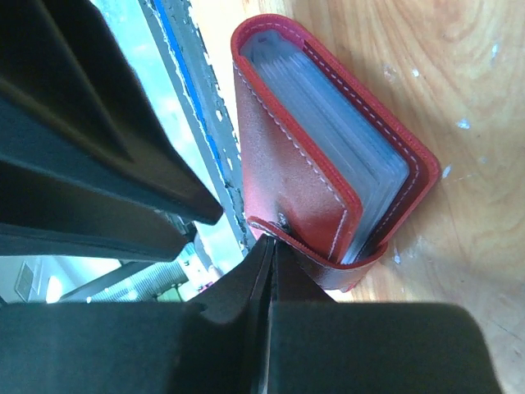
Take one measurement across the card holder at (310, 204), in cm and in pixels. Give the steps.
Real span ≈ 6.5 cm
Edge pixels: (235, 87), (388, 238)
Apparent span = √((388 - 235)² + (238 - 87)²) = 215 px
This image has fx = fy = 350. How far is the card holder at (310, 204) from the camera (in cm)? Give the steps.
Distance from the camera = focal length · real span / apparent span = 350 · 6.5 / 215 = 10.6 cm
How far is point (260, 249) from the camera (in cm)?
12.1
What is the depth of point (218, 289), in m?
0.086
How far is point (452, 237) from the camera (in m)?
0.095
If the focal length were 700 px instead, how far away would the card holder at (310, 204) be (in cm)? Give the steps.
Distance from the camera = focal length · real span / apparent span = 700 · 6.5 / 215 = 21.2 cm
